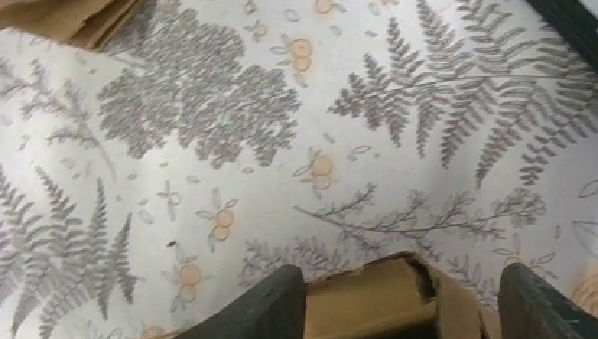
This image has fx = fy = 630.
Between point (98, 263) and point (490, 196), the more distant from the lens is point (98, 263).
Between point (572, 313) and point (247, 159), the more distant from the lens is point (247, 159).
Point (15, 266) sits 39 centimeters from the camera.
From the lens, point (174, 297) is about 35 centimeters away.
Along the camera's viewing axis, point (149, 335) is 35 centimeters out.
